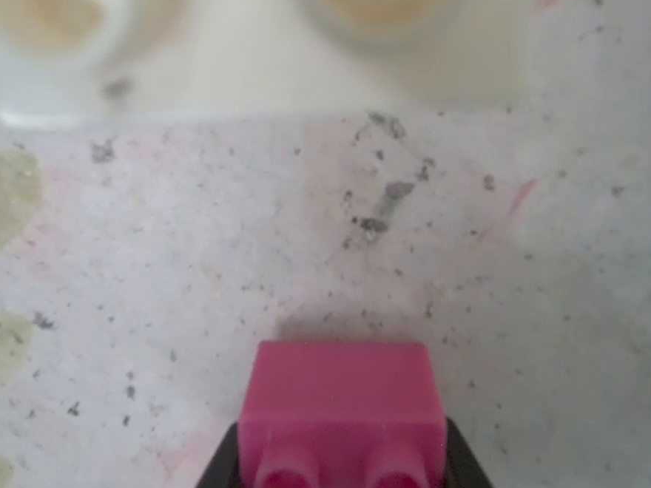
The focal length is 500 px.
Question: how far away is the point at x=638, y=341 from the camera in this shot
Answer: around 9.5 centimeters

Question: More than 5.4 centimeters between the camera and the point at x=476, y=174?
Answer: yes

Question: Quick check: how far is the point at x=638, y=341 from the point at x=599, y=242?
Answer: around 2.1 centimeters

Question: Given 4.7 centimeters, is the point at x=599, y=242 nearer the camera than that?
Answer: no

